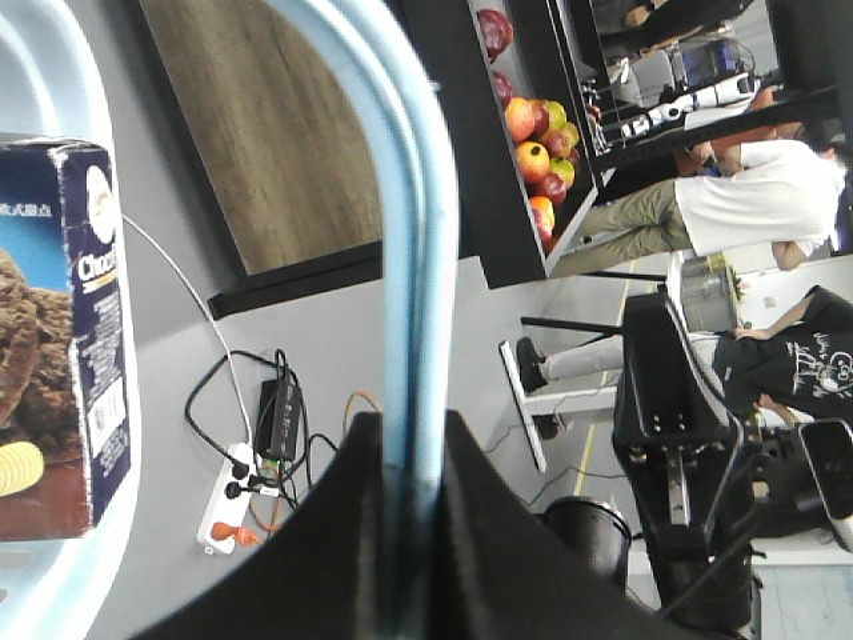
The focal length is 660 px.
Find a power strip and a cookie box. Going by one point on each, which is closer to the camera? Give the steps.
Power strip: at (227, 510), depth ~ 137.1 cm
Cookie box: at (63, 394), depth ~ 20.5 cm
Compare the depths: 20.5 < 137.1
Closer: cookie box
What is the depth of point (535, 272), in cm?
105.2
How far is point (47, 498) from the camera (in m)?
0.210
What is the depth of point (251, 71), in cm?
119.4
